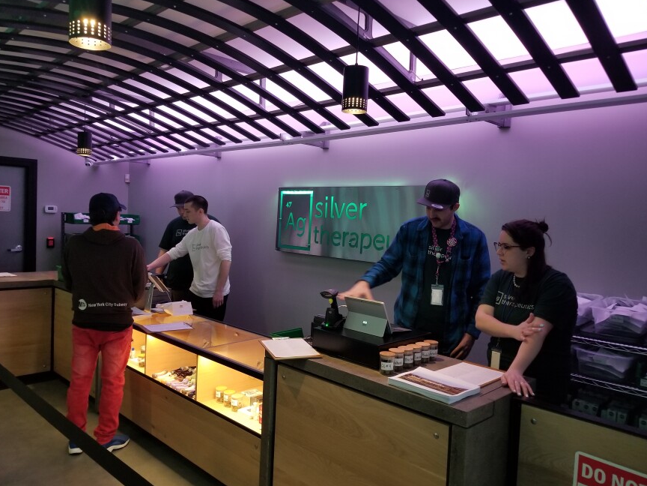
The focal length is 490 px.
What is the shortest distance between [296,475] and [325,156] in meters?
3.99

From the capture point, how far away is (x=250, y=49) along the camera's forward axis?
467cm

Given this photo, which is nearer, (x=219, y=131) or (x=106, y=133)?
(x=219, y=131)

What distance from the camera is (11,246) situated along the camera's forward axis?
8937 millimetres

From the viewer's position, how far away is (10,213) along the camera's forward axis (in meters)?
8.90

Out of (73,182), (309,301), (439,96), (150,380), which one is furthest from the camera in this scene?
(73,182)

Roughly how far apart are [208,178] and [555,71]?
213 inches

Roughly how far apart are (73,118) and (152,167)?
1755 millimetres

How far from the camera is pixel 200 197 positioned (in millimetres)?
4915

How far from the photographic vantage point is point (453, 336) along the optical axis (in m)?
3.11

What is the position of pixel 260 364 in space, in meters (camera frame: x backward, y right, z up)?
(-2.96, -0.38, -0.73)

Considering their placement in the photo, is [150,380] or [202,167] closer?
[150,380]

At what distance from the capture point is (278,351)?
239 cm

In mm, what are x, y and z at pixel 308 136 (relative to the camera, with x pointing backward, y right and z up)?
(-5490, -173, 1194)

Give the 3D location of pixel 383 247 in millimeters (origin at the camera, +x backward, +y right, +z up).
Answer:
(-4915, 608, -49)

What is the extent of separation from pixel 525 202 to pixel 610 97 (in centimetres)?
101

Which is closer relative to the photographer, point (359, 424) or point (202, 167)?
point (359, 424)

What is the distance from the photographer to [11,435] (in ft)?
12.7

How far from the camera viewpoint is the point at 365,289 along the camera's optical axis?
9.24ft

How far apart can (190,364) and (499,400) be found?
242 centimetres

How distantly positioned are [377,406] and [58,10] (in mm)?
4071

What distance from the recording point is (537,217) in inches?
156

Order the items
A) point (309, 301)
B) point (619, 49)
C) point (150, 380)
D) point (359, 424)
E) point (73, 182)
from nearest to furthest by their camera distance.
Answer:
point (359, 424) < point (619, 49) < point (150, 380) < point (309, 301) < point (73, 182)
